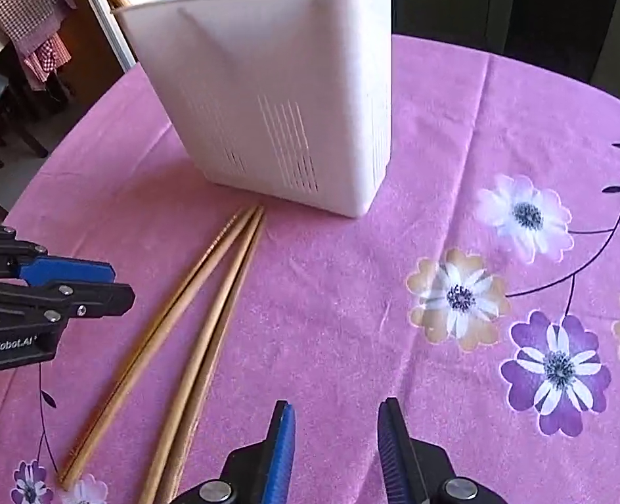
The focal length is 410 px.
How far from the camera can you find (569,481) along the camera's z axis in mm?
158

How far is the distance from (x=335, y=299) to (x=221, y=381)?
0.083 meters

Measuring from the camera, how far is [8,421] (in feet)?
0.744

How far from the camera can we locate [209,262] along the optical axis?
0.263 meters

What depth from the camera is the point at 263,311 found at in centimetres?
24.2

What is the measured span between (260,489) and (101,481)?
7.61 inches

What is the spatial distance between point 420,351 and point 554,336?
84 millimetres

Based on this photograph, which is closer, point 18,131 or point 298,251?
point 298,251

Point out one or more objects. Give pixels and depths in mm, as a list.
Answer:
- white holder (269, 81): 188 mm

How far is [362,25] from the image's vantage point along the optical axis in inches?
5.97

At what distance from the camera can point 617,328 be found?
0.198 m

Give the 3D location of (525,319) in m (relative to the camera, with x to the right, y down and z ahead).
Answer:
(0.127, 0.036, 0.213)

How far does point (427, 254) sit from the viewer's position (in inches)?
9.65

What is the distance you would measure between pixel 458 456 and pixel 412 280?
106mm

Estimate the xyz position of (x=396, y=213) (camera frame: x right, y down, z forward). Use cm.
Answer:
(5.7, -2.6, 26.5)

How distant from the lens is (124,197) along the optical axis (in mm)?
321

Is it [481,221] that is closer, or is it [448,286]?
[448,286]

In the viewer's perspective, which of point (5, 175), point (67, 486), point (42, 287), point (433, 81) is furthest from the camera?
point (5, 175)
